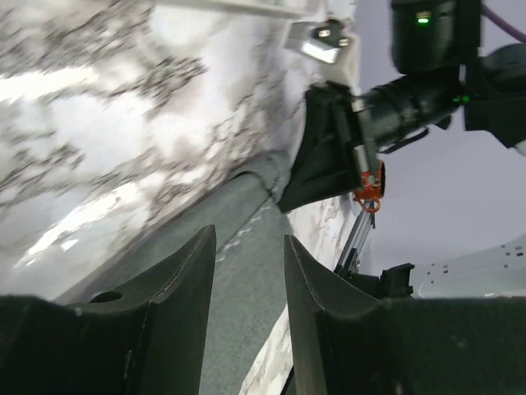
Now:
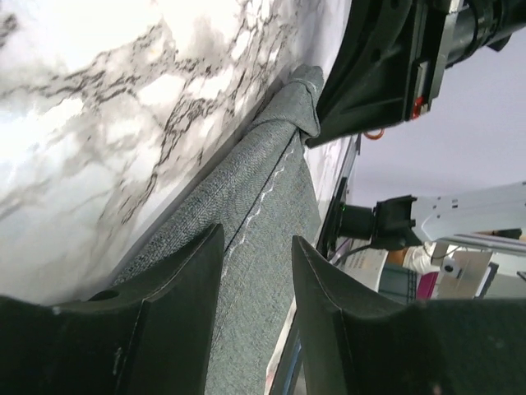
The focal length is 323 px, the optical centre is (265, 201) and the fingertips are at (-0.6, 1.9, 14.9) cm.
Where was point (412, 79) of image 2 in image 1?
[349, 157]
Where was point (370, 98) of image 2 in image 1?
[323, 172]
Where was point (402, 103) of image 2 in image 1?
[348, 174]
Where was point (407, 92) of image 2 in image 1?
[348, 165]
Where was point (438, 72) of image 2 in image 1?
[370, 151]
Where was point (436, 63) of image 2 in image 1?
[366, 145]
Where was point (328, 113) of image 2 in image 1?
[289, 185]
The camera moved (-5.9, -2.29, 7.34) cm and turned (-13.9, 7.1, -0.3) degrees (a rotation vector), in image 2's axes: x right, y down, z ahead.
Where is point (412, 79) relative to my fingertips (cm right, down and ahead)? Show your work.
In image 1: (349, 157)
Lens distortion: small
Corrected for the turn = (349, 157) rotated by (13.9, -7.1, 0.3) degrees = (312, 75)
Disparity in x = 312 − 412 = -100 px
Pixels from centre = 312 − 265 = 47 px
Depth = (focal length × move right − pixels from centre × move ahead) / disparity = (323 × (-5.9) − 47 × 7.34) / (-100) = (-1905.7 − 344.98) / (-100) = -2250.68 / (-100) = 22.5 cm
Right of the camera = (x − centre x) × depth / focal length = (412 − 265) × 22.5 / 323 = 10.2 cm
Down from the camera = (y − centre y) × depth / focal length = (79 − 201) × 22.5 / 323 = -8.5 cm
From the fingertips = (right, down, depth) − fingertips = (10.2, -8.5, 22.5) − (-0.6, 1.9, 14.9) = (10.8, -10.4, 7.6) cm
Would closing now pinch that exact spot? no
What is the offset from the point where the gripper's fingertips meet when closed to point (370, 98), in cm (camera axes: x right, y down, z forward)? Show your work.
In image 1: (323, 172)
Lens distortion: small
Corrected for the turn = (323, 172) rotated by (13.9, -7.1, 0.3) degrees = (285, 91)
Disparity in x = 285 − 370 = -85 px
Pixels from centre = 285 − 265 = 20 px
Depth = (focal length × move right − pixels from centre × move ahead) / disparity = (323 × (-5.9) − 20 × 7.34) / (-85) = (-1905.7 − 146.8) / (-85) = -2052.5 / (-85) = 24.1 cm
Right of the camera = (x − centre x) × depth / focal length = (370 − 265) × 24.1 / 323 = 7.8 cm
Down from the camera = (y − centre y) × depth / focal length = (98 − 201) × 24.1 / 323 = -7.7 cm
From the fingertips = (right, down, depth) − fingertips = (7.8, -7.7, 24.1) − (-0.6, 1.9, 14.9) = (8.4, -9.6, 9.2) cm
Would closing now pinch that exact spot? no
